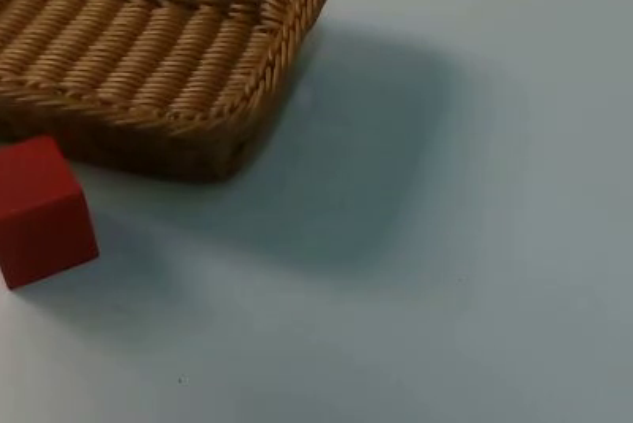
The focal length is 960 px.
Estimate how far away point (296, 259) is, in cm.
51.5
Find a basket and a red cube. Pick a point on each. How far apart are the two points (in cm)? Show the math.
Basket: at (3, 8), depth ~ 65.5 cm
Red cube: at (29, 198), depth ~ 46.6 cm
Gap across the image ~ 15.9 cm
Depth gap = 65.5 - 46.6 = 18.9 cm
Distance = sqrt(gap across the image**2 + depth gap**2) = sqrt(15.9**2 + 18.9**2) = 24.7 cm
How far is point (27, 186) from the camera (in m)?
0.47
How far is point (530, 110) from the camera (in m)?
0.60
